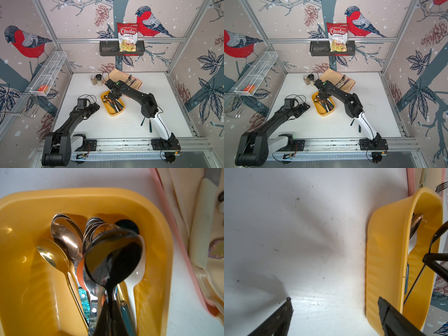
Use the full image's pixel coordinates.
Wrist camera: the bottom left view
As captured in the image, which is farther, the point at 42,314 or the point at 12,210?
the point at 42,314

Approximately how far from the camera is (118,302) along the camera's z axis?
0.393ft

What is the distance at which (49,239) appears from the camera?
106 millimetres

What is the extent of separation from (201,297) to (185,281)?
0.123 feet

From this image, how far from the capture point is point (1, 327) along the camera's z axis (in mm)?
88

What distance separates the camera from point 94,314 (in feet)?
0.291

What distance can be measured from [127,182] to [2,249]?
0.499 feet

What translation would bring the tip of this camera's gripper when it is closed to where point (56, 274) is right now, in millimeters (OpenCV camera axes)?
(-83, -17, 47)

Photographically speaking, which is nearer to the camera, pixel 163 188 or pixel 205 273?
pixel 163 188

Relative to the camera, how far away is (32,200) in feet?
0.219

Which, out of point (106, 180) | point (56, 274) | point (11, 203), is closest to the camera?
point (11, 203)

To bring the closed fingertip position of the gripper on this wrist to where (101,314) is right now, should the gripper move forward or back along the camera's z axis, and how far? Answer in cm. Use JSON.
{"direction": "back", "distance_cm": 2.9}

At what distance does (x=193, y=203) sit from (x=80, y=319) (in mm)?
232

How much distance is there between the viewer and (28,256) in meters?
0.116

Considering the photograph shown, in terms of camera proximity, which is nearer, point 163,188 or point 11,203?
point 11,203

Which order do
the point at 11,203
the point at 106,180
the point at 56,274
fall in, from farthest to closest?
the point at 56,274, the point at 106,180, the point at 11,203

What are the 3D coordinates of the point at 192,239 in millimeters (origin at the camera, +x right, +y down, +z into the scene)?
(108, -15, 131)

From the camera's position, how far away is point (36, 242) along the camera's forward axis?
0.118 m

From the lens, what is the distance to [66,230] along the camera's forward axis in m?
0.103

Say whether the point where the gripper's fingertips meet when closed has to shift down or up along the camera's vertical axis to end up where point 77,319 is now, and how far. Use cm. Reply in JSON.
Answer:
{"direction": "down", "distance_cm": 5.8}

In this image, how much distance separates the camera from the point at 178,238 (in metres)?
0.135

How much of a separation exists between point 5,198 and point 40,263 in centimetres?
8.8

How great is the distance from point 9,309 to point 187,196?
9.44 inches

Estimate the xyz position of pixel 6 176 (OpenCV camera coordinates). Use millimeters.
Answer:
(-141, -94, 119)

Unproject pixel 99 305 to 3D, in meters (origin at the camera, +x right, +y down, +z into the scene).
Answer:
(-0.012, 0.045, 0.085)

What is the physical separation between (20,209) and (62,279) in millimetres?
103

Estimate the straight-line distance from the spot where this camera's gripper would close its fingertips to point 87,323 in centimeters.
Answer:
8.9
